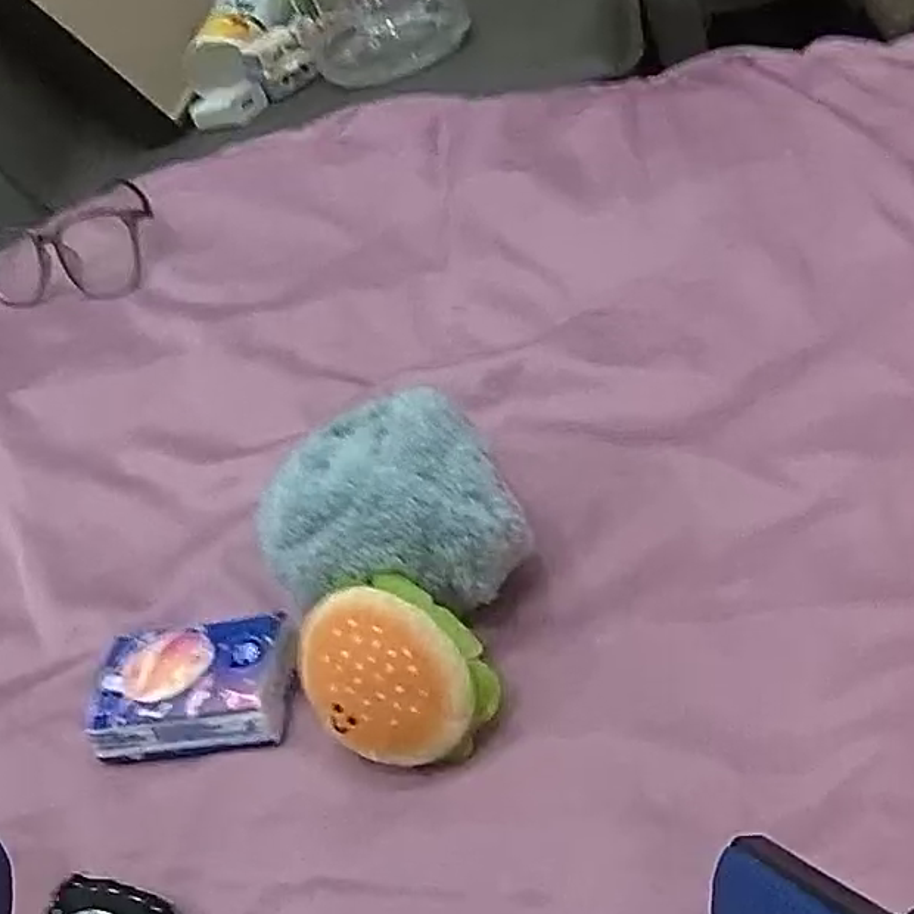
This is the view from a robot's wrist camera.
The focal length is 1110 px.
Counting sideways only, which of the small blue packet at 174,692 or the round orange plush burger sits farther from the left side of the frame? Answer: the round orange plush burger
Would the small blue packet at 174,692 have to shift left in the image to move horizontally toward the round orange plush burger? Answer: no
